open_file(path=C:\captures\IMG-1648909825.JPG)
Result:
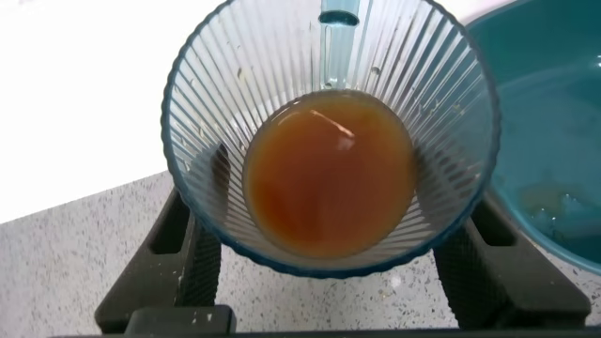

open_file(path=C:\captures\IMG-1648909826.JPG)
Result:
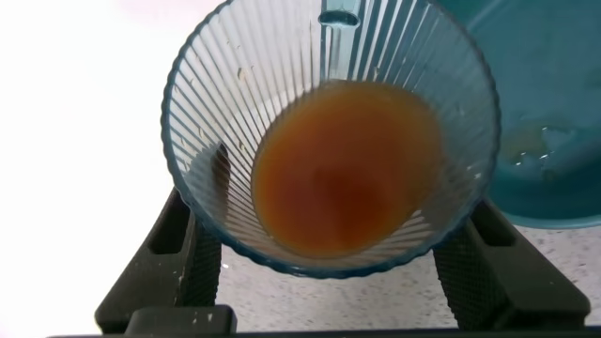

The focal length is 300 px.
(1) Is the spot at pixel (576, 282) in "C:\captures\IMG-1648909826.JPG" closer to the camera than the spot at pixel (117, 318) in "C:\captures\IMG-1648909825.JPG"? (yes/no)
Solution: No
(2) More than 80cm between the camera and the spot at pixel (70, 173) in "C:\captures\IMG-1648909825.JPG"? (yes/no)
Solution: No
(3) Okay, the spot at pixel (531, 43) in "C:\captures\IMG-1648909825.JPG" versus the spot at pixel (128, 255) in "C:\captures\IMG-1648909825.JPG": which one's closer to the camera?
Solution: The spot at pixel (531, 43) in "C:\captures\IMG-1648909825.JPG"
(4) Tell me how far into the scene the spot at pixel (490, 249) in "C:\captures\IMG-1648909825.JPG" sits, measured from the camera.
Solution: 7.5cm
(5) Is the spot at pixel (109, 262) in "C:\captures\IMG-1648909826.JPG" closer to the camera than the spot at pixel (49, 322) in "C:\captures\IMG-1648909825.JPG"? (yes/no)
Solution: No
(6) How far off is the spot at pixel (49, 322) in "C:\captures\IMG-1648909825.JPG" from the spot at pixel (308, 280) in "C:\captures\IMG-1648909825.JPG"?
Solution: 31.7cm
